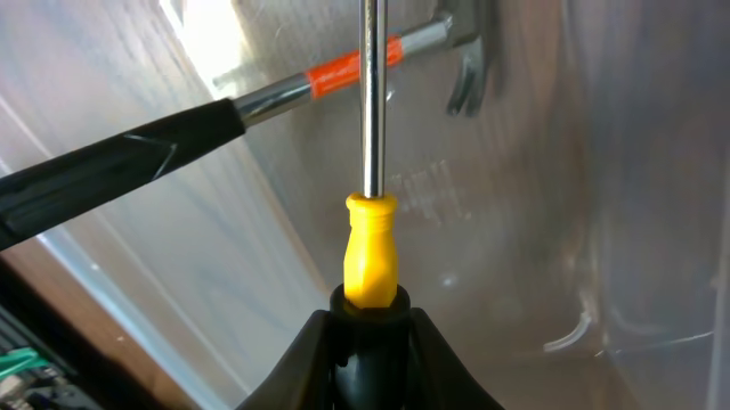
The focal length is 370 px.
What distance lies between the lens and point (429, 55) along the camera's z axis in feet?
0.53

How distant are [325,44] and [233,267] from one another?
158 mm

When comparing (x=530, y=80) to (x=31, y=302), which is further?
(x=31, y=302)

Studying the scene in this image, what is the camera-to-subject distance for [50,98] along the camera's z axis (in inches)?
7.88

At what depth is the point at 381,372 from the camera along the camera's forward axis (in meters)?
0.08

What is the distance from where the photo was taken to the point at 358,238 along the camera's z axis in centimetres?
8.3

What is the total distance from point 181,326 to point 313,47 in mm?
241

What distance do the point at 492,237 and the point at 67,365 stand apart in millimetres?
357

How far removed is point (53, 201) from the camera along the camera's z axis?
0.10 metres

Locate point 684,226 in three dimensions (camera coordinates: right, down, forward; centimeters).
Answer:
(16.5, 1.2, 18.7)

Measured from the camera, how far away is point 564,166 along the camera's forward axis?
180mm

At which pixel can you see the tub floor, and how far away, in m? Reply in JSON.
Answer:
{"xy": [570, 171], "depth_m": 0.181}

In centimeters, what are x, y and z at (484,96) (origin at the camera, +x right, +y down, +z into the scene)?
(5.6, -4.9, 16.8)

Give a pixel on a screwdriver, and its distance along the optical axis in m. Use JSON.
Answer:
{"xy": [371, 256], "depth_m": 0.082}

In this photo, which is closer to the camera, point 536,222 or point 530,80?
point 530,80

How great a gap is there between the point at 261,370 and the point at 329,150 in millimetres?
214

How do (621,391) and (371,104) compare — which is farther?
(621,391)

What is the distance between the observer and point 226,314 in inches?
10.85

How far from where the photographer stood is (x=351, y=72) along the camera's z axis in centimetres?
12.2
